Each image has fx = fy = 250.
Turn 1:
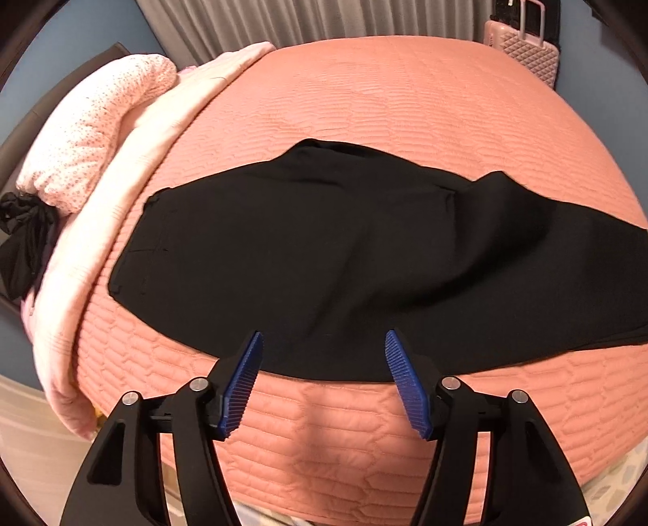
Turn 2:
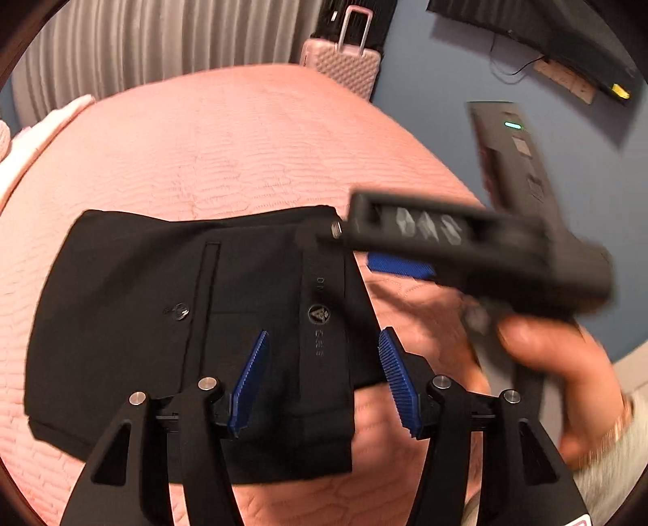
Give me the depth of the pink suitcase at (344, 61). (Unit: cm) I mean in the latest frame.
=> Approximately 104.3 centimetres.
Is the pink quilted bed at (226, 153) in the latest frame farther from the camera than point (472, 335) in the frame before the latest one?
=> Yes.
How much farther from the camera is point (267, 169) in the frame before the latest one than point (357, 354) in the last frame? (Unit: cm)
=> 10.6 centimetres.
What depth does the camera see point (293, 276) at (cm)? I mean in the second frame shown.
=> Approximately 23.2 centimetres.
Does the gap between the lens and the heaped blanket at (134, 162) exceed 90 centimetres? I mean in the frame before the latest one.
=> No.
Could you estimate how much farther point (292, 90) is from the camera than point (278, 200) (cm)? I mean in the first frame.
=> Approximately 18.9 centimetres.
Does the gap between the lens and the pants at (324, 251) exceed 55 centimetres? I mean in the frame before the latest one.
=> No.
